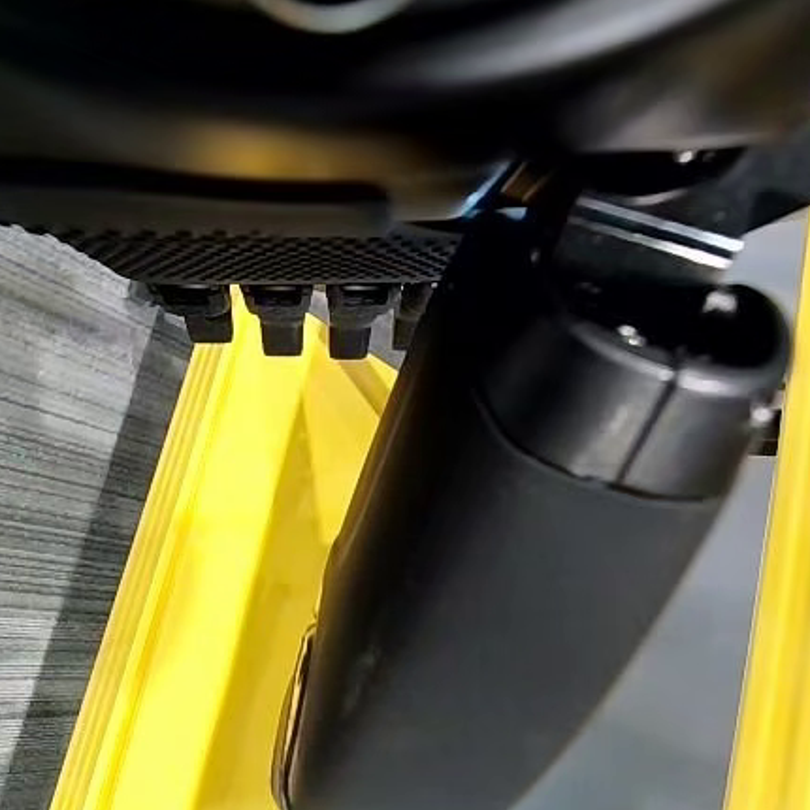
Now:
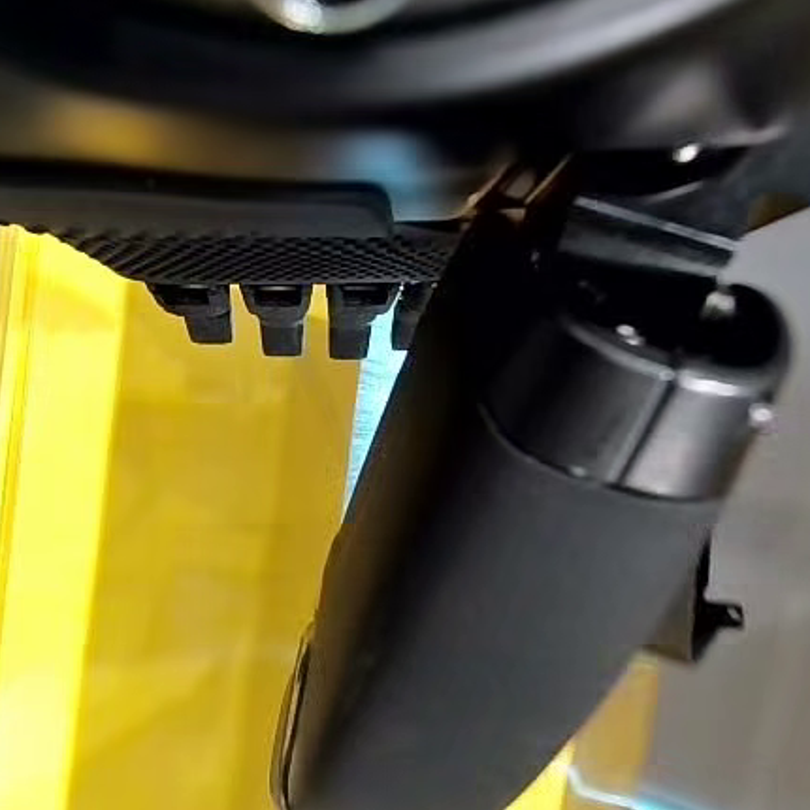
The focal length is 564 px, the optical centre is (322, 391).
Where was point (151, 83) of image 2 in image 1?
on the gripper
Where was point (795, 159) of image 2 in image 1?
on the gripper
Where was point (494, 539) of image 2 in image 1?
on the gripper
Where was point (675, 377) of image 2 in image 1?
on the gripper
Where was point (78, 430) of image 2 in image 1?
[181, 724]
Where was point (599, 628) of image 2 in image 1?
on the gripper
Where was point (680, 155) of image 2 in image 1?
on the gripper
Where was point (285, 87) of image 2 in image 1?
on the gripper
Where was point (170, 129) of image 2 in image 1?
on the gripper
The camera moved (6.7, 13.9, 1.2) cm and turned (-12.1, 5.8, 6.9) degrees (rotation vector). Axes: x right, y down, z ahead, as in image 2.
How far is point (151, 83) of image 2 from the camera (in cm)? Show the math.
In image 1: it moves with the camera, so can't triangulate
Depth by eye ~ 4.5 cm
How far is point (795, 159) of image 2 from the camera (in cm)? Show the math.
In image 1: it moves with the camera, so can't triangulate
Depth by eye ~ 4.9 cm
